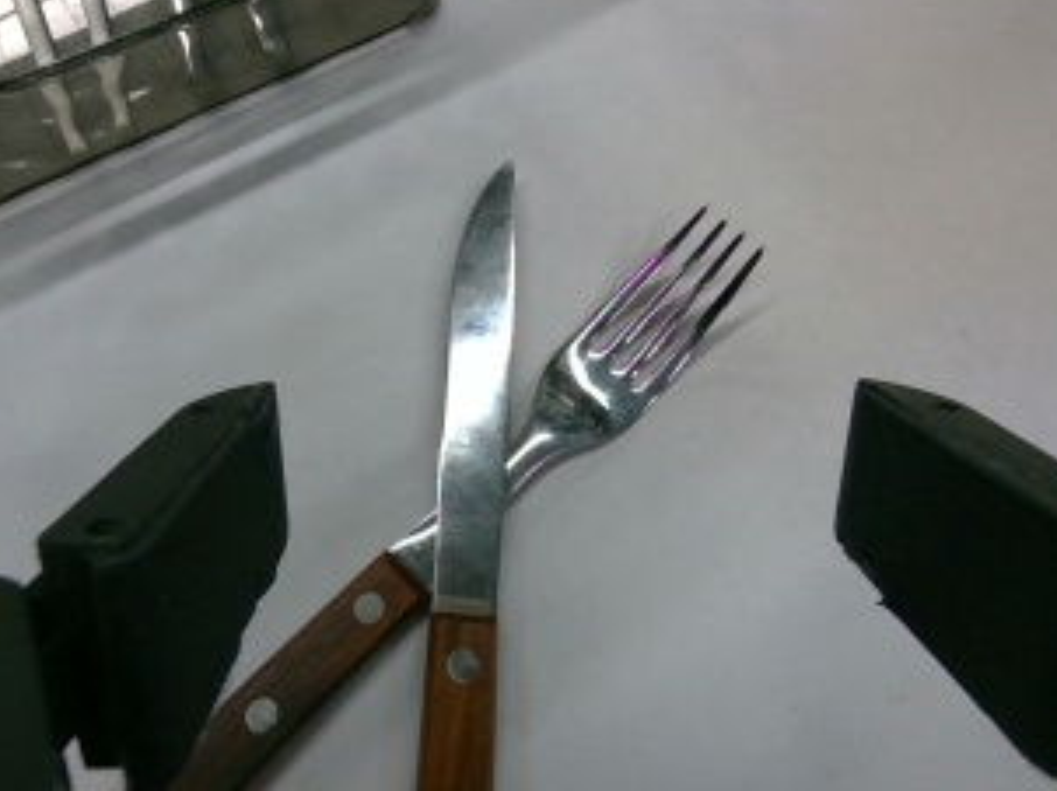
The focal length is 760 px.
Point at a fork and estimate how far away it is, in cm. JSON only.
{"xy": [621, 362], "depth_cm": 17.9}
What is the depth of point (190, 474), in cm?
7.5
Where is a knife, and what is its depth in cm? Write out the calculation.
Position in the image: (470, 439)
Opposite edges: (438, 476), (505, 480)
Size in pixels = √((505 - 438)² + (480 - 476)²) = 67 px
Real size ≈ 1.4 cm
Depth = focal length × real size / size in pixels = 760 × 1.4 / 67 = 15.9 cm
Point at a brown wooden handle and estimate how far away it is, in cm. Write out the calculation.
Position in the image: (274, 701)
Opposite edges: (271, 661), (318, 708)
Size in pixels = √((318 - 271)² + (708 - 661)²) = 66 px
Real size ≈ 1.3 cm
Depth = focal length × real size / size in pixels = 760 × 1.3 / 66 = 15.0 cm
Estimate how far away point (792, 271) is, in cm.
19.2
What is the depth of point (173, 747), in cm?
6.9
